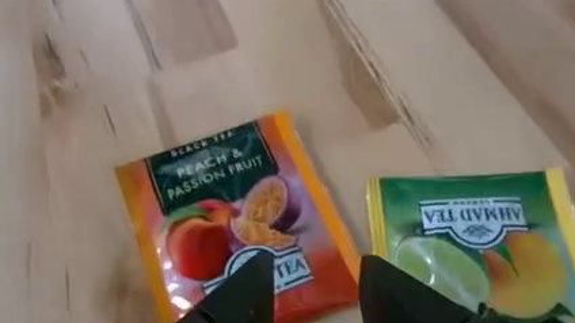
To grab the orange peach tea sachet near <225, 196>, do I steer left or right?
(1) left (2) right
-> 1
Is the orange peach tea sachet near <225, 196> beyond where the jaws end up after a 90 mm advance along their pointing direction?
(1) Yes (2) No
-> 2
